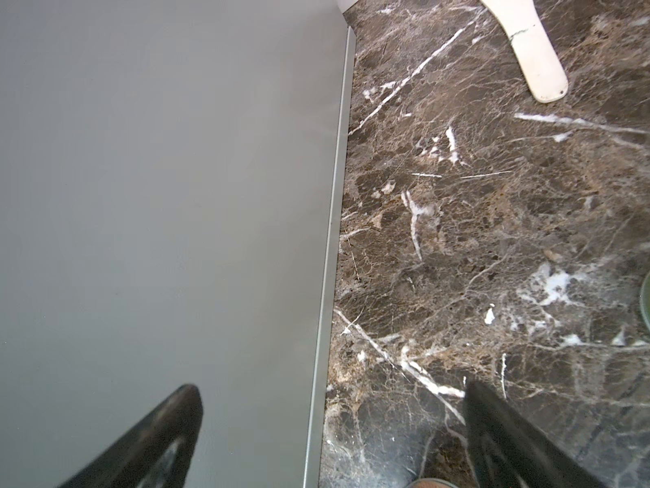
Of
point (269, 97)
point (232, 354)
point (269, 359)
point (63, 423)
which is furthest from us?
point (269, 97)

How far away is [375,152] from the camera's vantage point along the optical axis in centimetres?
31.3

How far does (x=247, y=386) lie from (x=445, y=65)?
347 millimetres

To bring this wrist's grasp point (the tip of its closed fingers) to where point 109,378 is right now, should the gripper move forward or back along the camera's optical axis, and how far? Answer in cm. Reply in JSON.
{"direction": "forward", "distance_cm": 3.4}

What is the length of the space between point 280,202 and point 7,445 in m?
0.19

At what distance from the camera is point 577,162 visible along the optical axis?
0.20 m

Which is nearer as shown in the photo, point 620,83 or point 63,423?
point 63,423

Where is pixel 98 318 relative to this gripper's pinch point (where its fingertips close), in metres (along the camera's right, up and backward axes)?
(-0.105, 0.018, -0.033)

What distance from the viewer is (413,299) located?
0.797 feet

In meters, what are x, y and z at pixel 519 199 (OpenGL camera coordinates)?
(0.159, 0.034, -0.218)

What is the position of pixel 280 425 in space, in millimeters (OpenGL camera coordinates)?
(-35, -134, -218)

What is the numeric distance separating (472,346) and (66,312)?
0.24m

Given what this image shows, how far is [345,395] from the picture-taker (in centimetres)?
25.3

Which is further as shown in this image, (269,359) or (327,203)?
(327,203)

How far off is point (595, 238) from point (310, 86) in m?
0.28

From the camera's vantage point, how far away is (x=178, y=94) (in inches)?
6.59

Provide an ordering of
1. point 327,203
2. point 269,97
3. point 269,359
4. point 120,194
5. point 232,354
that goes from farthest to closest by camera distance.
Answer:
point 327,203 > point 269,97 > point 269,359 > point 232,354 > point 120,194

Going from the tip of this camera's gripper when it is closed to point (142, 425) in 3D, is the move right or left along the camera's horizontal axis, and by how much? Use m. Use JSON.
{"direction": "left", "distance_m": 0.050}

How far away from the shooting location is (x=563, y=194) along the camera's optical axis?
0.20m

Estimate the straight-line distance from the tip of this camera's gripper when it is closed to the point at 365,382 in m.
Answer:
0.17

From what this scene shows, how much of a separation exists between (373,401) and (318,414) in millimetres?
54

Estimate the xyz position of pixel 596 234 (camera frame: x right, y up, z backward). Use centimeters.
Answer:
(19.0, 0.7, -18.6)

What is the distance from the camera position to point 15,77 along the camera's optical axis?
0.11 m

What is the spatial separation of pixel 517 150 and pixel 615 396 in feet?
0.57

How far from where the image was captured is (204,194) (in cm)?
17.8

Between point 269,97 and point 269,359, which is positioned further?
point 269,97

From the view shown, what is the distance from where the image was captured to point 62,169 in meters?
0.12
